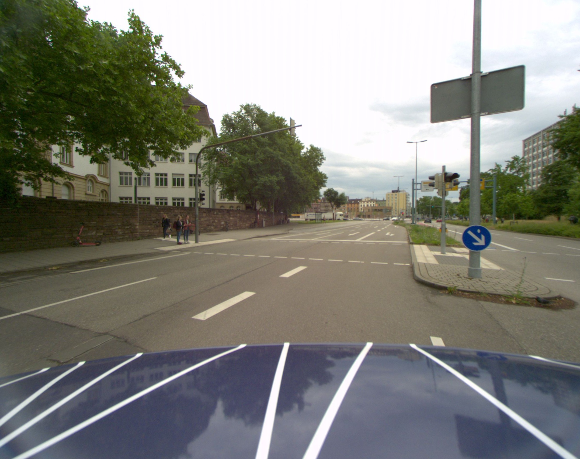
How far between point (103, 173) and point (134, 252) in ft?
92.7

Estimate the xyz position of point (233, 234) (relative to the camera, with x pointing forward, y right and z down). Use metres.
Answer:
(21.16, -4.93, 0.45)

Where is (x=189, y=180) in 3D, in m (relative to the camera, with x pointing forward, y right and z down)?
(35.58, -14.82, -7.13)

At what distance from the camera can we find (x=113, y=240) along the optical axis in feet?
45.4

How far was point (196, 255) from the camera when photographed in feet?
37.0

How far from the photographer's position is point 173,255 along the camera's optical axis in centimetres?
1132

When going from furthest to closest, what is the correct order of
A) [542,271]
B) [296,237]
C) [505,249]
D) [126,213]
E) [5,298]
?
[296,237]
[126,213]
[505,249]
[542,271]
[5,298]

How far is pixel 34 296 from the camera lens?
18.1 ft

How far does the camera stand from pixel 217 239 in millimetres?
17836

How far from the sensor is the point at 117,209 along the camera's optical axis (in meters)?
13.9

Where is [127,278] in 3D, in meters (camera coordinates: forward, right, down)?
(7.01, -4.67, 1.40)

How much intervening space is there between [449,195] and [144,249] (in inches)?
566

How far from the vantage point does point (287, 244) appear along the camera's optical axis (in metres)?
15.2

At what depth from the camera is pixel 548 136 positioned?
25437 millimetres

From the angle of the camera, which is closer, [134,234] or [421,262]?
[421,262]

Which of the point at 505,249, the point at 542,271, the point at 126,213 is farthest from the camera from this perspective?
the point at 126,213

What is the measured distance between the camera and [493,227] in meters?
34.5

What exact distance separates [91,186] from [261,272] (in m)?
33.0

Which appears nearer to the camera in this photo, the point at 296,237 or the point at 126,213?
the point at 126,213

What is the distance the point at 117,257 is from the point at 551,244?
2376cm

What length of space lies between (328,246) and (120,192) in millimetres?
33224

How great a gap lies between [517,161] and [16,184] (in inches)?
3191

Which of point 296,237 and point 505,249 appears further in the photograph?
point 296,237
